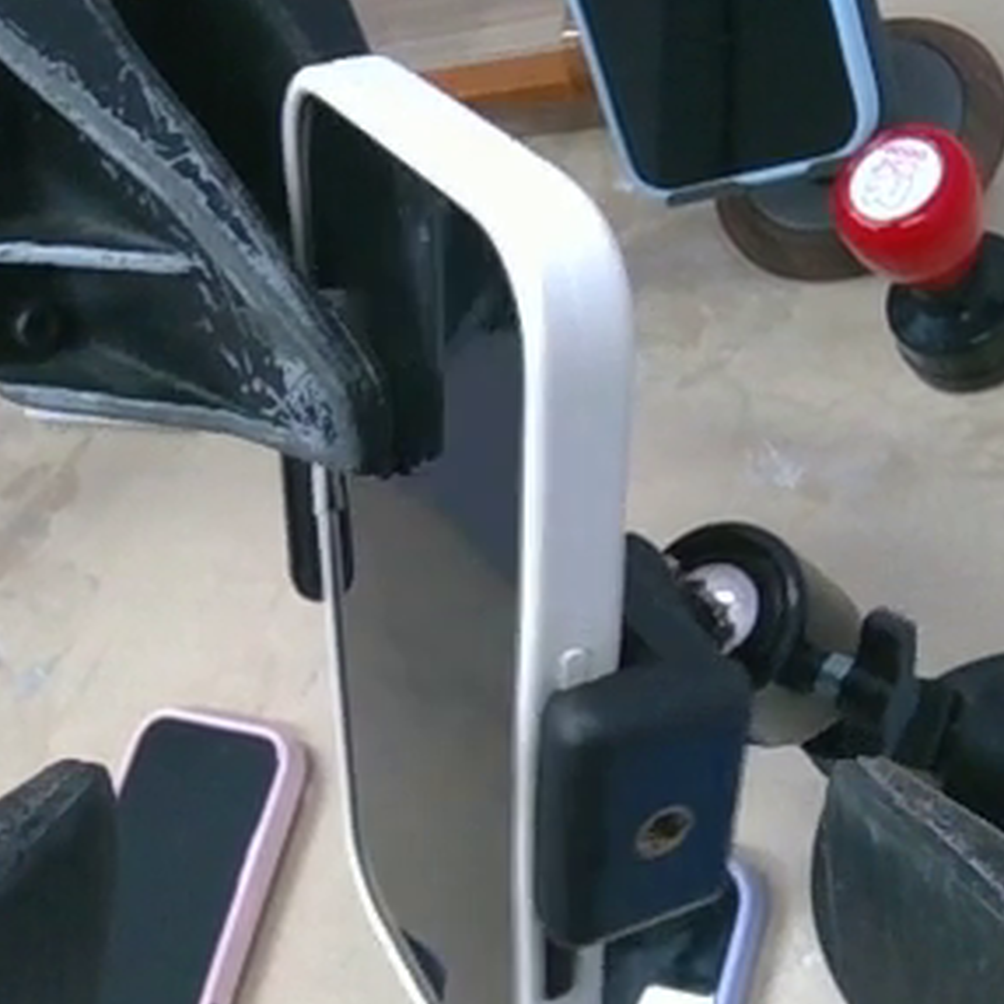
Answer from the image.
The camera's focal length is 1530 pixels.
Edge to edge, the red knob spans 35mm.
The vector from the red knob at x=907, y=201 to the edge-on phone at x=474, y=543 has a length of 243mm.
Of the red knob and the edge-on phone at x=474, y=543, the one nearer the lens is the edge-on phone.
